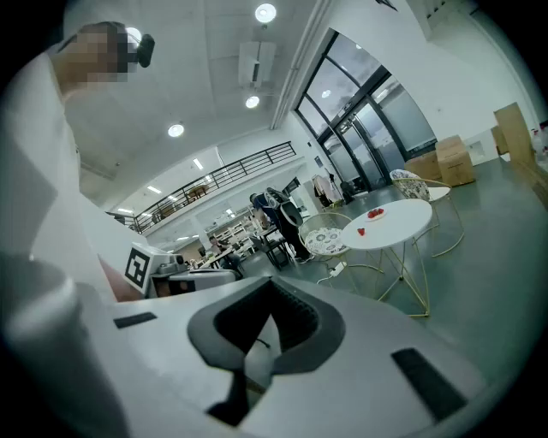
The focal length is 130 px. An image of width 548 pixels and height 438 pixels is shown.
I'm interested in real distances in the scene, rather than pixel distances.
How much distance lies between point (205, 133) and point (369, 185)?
635.4 centimetres

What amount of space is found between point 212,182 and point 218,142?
5.658ft

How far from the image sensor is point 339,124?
3.57 m

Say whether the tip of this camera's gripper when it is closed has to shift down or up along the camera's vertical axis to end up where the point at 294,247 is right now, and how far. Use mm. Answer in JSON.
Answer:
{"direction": "down", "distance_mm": 482}

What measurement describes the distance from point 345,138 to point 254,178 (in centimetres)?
370.1

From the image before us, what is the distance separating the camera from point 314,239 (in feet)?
3.82

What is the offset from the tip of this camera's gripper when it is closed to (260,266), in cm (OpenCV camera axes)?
(-31.1, 117.2, 291.2)

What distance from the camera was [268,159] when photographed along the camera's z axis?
5441 mm

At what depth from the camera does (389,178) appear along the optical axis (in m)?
3.03

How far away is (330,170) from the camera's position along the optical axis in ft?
15.52

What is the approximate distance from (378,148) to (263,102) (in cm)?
469.2

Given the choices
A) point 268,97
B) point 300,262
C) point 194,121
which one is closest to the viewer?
point 300,262

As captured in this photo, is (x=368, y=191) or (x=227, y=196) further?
(x=227, y=196)

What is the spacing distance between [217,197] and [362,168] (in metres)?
5.34

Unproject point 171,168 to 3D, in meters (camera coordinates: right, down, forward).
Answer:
(-4.109, -1.945, 4.231)

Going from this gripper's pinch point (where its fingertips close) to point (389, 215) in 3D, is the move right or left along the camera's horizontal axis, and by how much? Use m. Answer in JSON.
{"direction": "right", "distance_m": 0.623}

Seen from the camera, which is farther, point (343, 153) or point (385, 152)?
point (343, 153)

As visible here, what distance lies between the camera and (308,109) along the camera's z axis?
4249 millimetres

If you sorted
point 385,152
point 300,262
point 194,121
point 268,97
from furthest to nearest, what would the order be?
1. point 268,97
2. point 194,121
3. point 385,152
4. point 300,262

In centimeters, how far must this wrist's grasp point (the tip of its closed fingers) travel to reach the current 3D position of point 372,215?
80.5

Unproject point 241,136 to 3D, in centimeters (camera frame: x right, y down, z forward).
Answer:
(-145.3, -355.2, 511.7)

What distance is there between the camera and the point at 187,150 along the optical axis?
4200 millimetres

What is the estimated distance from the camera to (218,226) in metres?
4.84

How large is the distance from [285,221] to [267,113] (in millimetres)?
5630

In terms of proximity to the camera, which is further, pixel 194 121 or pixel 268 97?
pixel 268 97

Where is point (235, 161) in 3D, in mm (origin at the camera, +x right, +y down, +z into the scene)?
(-1632, -2324, 5083)

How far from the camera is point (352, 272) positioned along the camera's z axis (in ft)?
3.95
